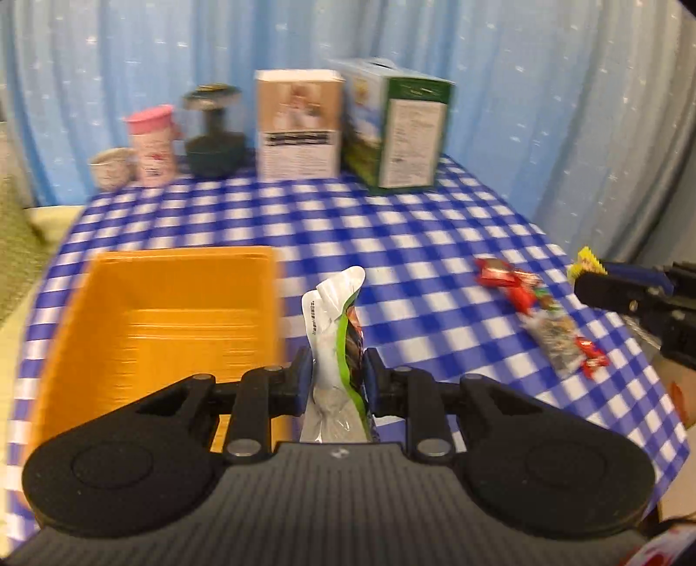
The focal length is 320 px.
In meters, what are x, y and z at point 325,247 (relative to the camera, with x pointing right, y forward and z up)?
(-0.018, 0.421, 0.035)

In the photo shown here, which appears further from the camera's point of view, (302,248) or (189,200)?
(189,200)

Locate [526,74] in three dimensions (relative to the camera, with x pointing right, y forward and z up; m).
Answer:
(0.505, 0.638, 0.540)

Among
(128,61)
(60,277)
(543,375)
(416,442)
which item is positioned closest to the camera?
(416,442)

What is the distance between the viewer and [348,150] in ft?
1.90

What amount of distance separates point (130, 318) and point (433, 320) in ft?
1.12

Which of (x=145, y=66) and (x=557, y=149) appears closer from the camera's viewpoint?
(x=145, y=66)

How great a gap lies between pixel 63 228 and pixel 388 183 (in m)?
1.03

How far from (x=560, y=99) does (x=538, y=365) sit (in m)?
0.86

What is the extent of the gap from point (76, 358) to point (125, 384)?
57 mm

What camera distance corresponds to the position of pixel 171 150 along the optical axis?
51.6 cm

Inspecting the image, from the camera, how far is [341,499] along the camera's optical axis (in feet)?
0.15

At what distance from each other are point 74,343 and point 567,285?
2.046 feet

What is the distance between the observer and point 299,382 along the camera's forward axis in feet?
0.33

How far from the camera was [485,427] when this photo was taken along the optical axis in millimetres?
66

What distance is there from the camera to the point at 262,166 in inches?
20.86

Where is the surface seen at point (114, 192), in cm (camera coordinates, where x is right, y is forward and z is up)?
(-43.5, 50.5, 16.0)

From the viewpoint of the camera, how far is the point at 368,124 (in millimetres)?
475

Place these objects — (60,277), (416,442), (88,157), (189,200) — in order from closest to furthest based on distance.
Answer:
(416,442), (60,277), (189,200), (88,157)

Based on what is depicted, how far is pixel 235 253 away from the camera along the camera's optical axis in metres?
0.31

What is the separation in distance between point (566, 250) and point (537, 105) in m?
0.57

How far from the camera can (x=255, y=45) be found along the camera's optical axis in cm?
63.6

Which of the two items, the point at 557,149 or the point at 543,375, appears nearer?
the point at 543,375
